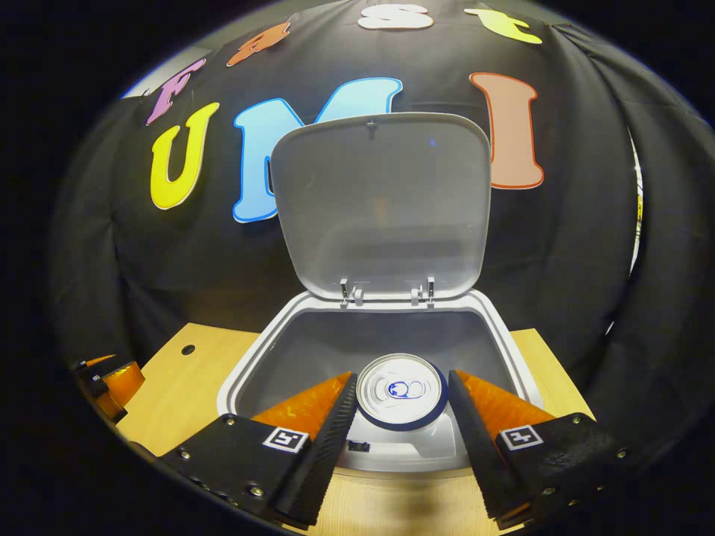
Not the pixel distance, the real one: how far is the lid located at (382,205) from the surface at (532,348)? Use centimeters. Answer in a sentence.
The surface at (532,348) lies at a distance from the lid located at (382,205) of about 56.1 cm.
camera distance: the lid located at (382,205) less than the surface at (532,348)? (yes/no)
yes
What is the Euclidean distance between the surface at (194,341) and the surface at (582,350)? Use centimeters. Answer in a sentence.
Taking depth into account, the surface at (194,341) and the surface at (582,350) are 119.5 cm apart.
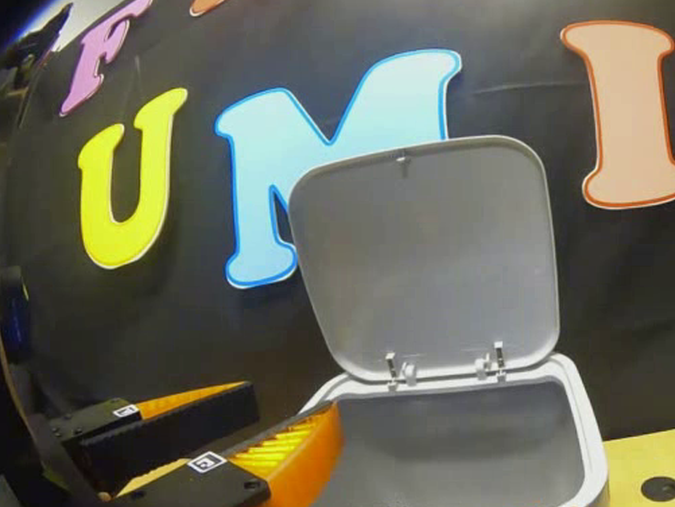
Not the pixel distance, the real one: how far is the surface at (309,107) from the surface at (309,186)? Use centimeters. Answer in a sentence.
The surface at (309,186) lies at a distance from the surface at (309,107) of about 29.1 cm.
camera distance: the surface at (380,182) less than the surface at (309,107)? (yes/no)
yes
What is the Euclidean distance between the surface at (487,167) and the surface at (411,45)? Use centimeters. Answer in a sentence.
Taking depth into account, the surface at (487,167) and the surface at (411,45) are 33.5 cm apart.
